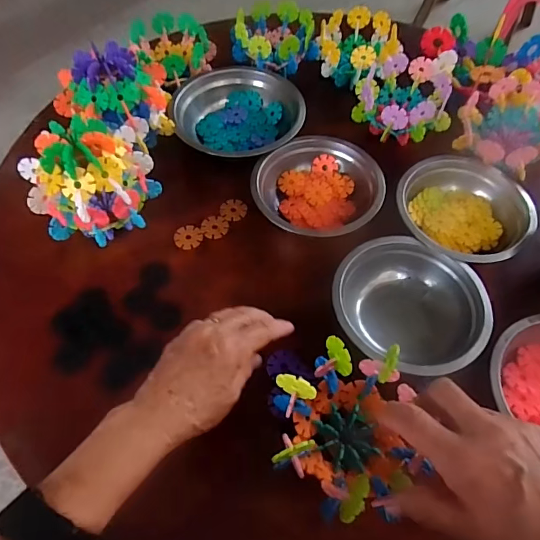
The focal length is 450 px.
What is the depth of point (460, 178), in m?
0.474
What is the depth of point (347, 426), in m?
0.303
